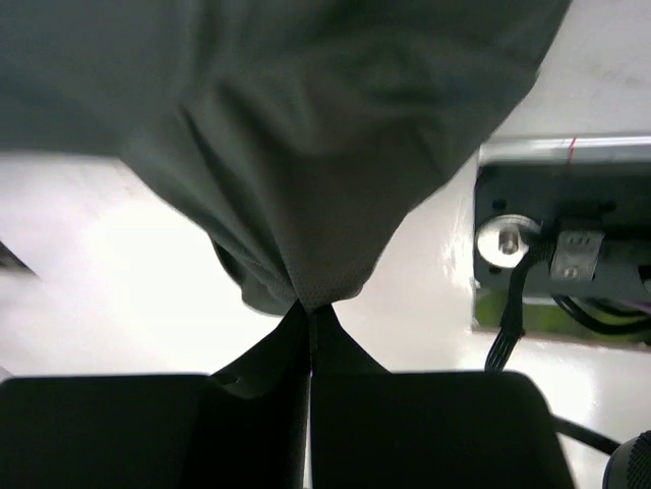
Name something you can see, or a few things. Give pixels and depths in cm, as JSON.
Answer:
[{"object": "cloth", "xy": [306, 183], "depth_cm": 15.4}]

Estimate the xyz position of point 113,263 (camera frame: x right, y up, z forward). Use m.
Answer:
(-0.170, -0.012, 0.315)

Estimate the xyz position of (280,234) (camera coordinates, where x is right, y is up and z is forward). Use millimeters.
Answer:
(-17, 5, 145)

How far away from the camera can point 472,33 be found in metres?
0.135

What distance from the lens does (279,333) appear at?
103 millimetres

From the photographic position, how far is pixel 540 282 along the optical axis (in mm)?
199

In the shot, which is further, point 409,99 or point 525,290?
point 525,290

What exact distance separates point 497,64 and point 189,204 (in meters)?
0.146

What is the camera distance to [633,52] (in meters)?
0.128

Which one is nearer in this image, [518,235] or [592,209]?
[592,209]

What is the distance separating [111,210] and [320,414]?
27.9cm

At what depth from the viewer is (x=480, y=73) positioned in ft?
0.458

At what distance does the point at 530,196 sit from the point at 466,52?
6.8 centimetres

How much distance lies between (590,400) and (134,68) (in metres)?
0.319

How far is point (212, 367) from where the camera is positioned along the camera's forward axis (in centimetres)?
39.4

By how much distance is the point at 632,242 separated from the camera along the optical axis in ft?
0.553

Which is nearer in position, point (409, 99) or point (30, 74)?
point (409, 99)

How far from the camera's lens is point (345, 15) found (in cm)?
14.4
